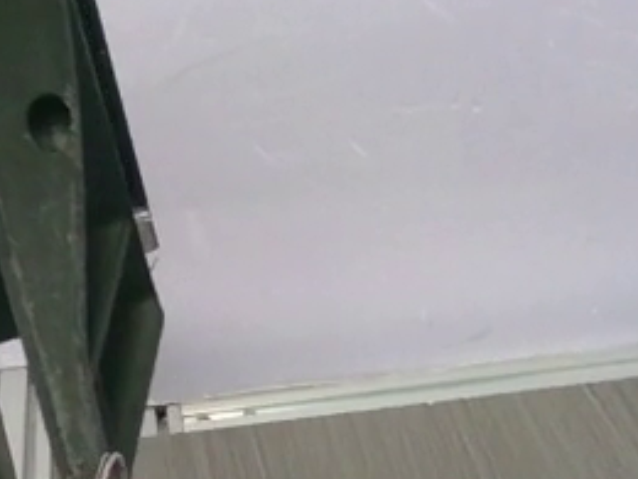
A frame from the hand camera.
is the camera less than 100 millimetres away from the spot at (77,323) -> no
What's the front-to-back distance from the spot at (133,175) to the spot at (295,428), relative to the camera? Answer in mm. -> ~493 millimetres
whats closer to the camera the spot at (575,408) or the spot at (1,67) -> the spot at (1,67)
Camera-to-spot at (72,168) range? Answer in mm. -> ~175 millimetres
